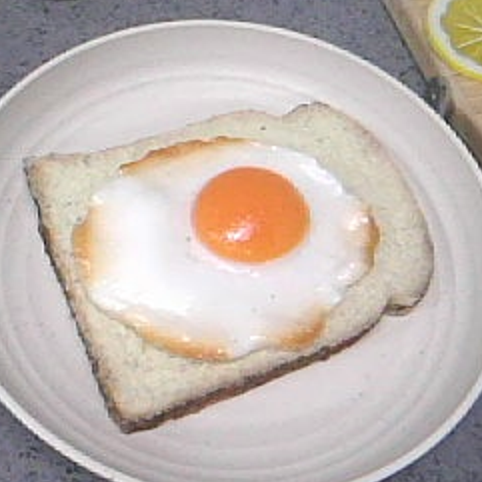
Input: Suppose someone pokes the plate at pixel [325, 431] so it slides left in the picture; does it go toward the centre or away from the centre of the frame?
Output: toward the centre
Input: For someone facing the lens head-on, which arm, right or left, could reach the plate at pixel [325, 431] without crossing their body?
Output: left
